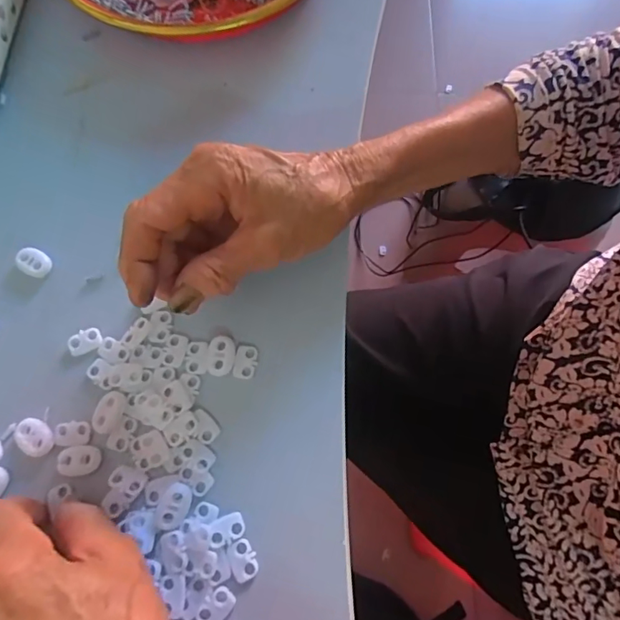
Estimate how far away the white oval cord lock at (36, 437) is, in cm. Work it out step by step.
Endpoints: (13, 437), (54, 437)
Physical size ≈ 2.2 cm
Apparent size = 54 − 13 = 41 px
Focal length ≈ 480 px
Depth = focal length × physical size ÷ apparent size = 480 × 2.2 ÷ 41 = 25.8 cm
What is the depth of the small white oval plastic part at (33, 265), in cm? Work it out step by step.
Endpoints: (14, 263), (52, 263)
Physical size ≈ 2.3 cm
Apparent size = 52 − 14 = 38 px
Depth = focal length × physical size ÷ apparent size = 480 × 2.3 ÷ 38 = 29.1 cm
